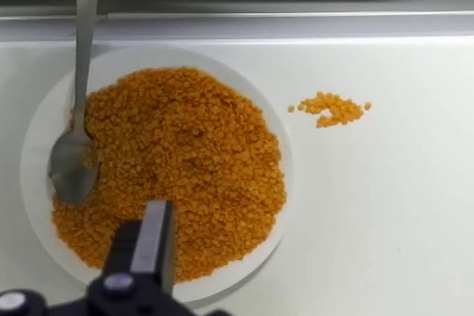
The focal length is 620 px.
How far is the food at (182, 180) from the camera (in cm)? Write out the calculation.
Physical size ≈ 12.9 cm
Endpoints: (96, 151), (277, 213)
Size in pixels = √((277 − 96)² + (213 − 151)²) = 191 px
Distance from the camera = focal length × physical size ÷ size in pixels = 620 × 12.9 ÷ 191 = 41.9 cm
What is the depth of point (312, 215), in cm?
44.7
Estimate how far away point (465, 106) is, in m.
0.427
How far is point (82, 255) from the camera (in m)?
0.439
